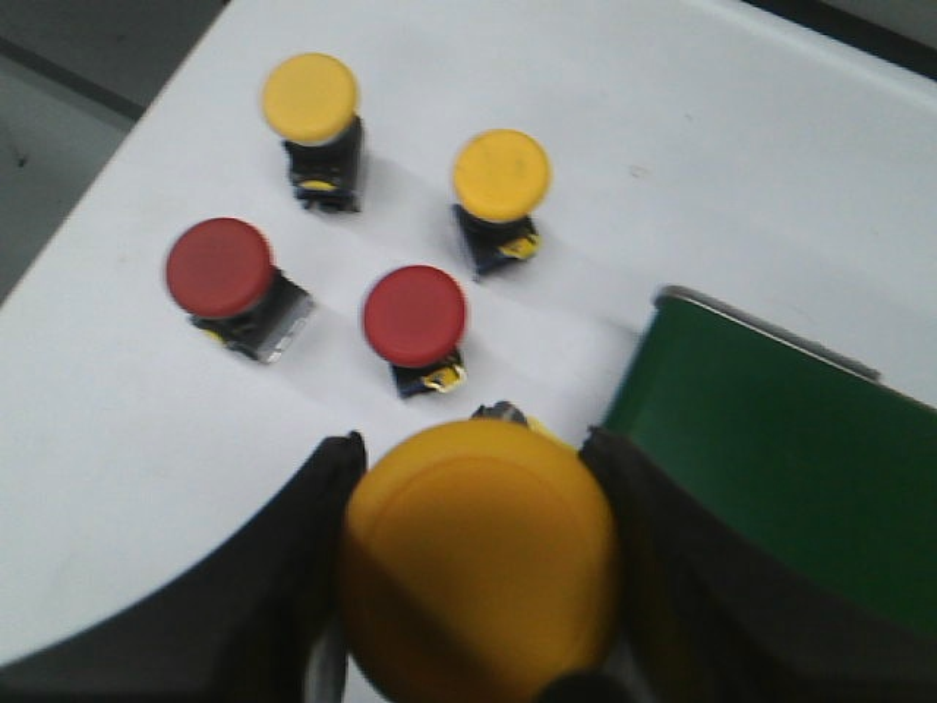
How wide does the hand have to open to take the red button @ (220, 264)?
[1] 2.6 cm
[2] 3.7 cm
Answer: 2
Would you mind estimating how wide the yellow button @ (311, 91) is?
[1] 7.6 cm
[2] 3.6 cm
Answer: 2
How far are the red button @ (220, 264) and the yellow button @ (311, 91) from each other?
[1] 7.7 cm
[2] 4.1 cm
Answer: 1
